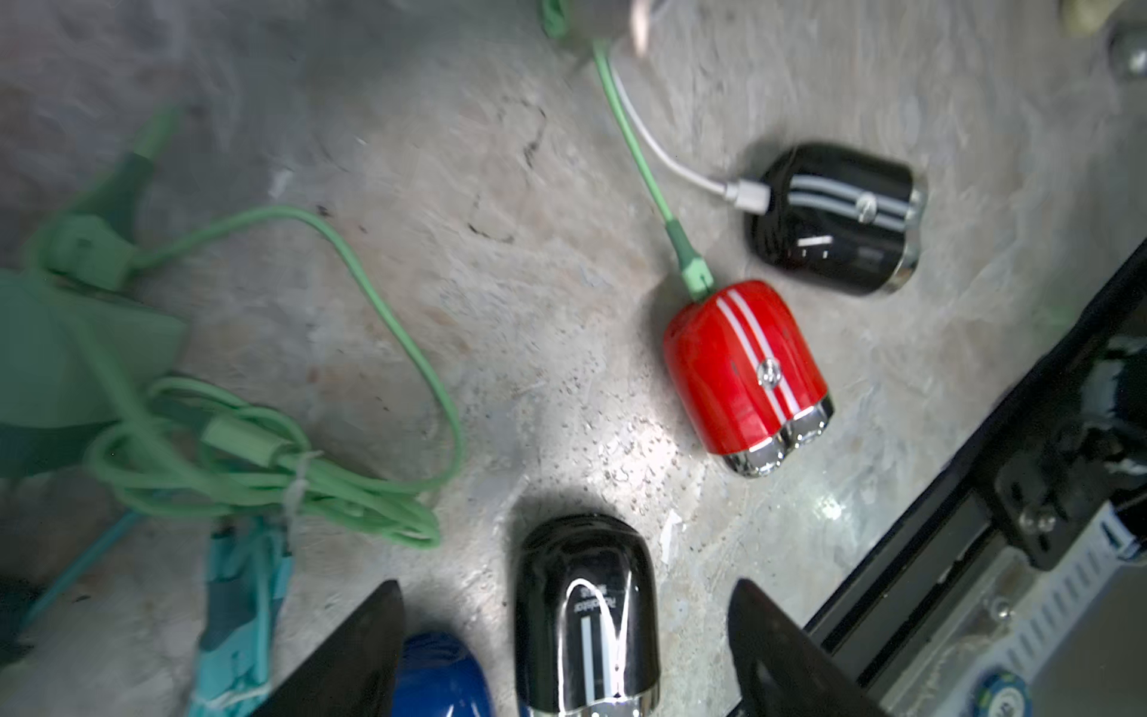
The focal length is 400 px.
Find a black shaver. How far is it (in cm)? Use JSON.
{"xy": [587, 661], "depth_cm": 14.0}
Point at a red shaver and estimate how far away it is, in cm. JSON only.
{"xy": [738, 357], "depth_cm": 15.4}
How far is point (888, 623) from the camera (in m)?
0.21
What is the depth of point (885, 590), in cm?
20.6
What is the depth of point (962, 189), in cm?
21.7
